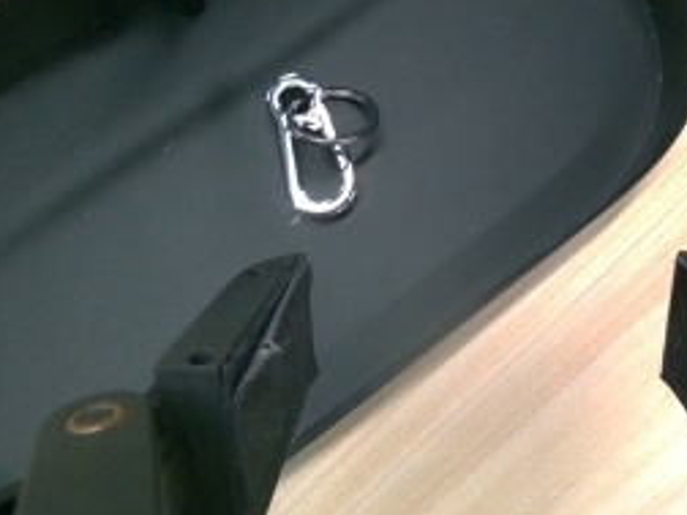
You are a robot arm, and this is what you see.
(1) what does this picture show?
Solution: a silver carabiner-style clip with a dark ring on it lies in a black tray, with a robot gripper's black fingers in the foreground.
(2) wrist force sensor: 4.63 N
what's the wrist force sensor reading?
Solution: 4.63 N
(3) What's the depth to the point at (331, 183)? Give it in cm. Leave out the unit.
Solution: 20.1
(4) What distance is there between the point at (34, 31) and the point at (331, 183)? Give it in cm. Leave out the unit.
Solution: 10.2
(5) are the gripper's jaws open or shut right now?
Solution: the jaws are open, with a wide gap between them.
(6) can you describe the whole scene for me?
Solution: a dark tray with a rounded corner sits on a light wood-grain surface, and a shiny metal clip with a ring attached is lying in it. black gripper fingers poke in from the lower left and the right edge. the rest of the tray that's in view looks mostly empty.
